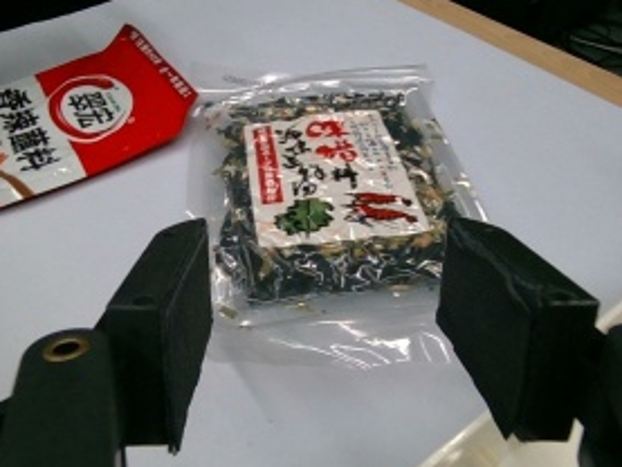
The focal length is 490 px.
**Question:** Farther one, the seaweed packet at pixel 326,200 or the surface at 250,286? Tell me briefly.
**Answer:** The seaweed packet at pixel 326,200 is farther.

**Question:** How far back from the lens is the sachet at pixel 21,122? Tell me briefly.
**Answer:** Close to 360 millimetres.

**Question:** How far away does the surface at 295,171 sit from the point where this was shot? Tell me briefly.
**Answer:** Roughly 311 millimetres.

**Question:** Work out how far the surface at 142,88 is from the camera's viewpoint. Tell me briefly.
**Answer:** It's roughly 385 millimetres from the lens.

**Question:** From where this photo was taken, how far away is the surface at 369,335? Tell me briefly.
**Answer:** 240 millimetres.

